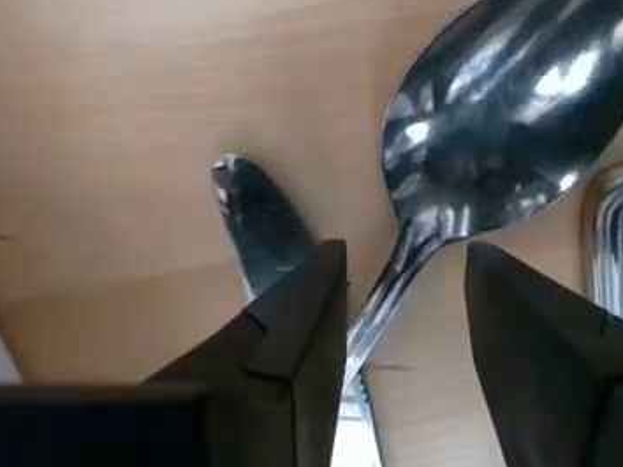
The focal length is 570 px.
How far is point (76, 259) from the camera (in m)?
0.122
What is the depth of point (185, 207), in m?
0.119
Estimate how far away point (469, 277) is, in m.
0.109
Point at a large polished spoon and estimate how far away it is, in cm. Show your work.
Position in the image: (514, 96)
Opposite edges: (403, 77), (530, 213)
Span in pixels = sqrt((530 - 403)^2 + (213 - 77)^2) = 186 px
Physical span: about 3.6 cm
Distance = focal length * physical span / span in pixels = 570 * 3.6 / 186 = 11.0 cm
